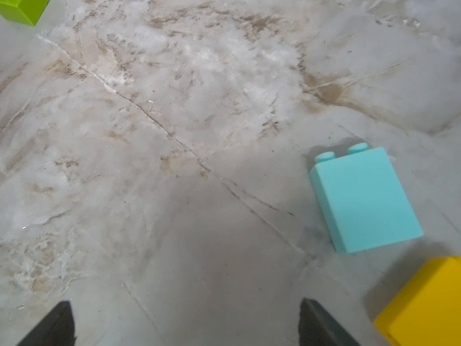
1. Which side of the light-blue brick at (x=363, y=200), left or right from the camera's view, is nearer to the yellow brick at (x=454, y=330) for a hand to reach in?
right
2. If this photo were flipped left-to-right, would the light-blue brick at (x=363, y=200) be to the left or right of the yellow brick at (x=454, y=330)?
right
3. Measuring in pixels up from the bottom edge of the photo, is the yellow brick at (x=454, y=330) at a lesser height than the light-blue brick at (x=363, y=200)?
yes
